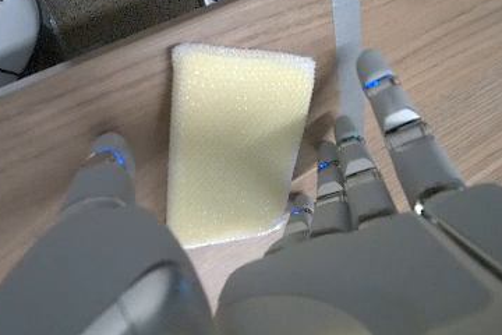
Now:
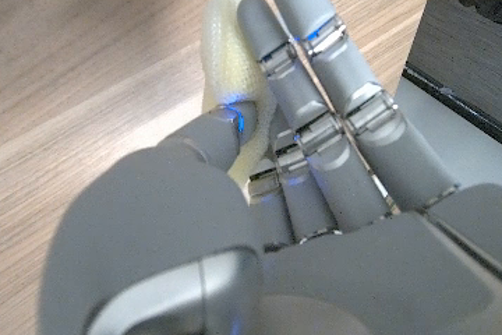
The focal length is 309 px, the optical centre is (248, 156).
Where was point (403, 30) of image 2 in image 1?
out of view
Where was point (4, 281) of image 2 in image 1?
out of view
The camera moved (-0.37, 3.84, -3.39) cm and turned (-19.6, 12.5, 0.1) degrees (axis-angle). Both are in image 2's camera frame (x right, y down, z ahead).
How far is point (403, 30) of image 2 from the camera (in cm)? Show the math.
Match in image 1: out of view, so can't triangulate
Depth by eye ≈ 39.5 cm
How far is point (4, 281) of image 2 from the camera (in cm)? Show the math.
Match in image 1: out of view, so can't triangulate
Depth by eye ≈ 26.6 cm
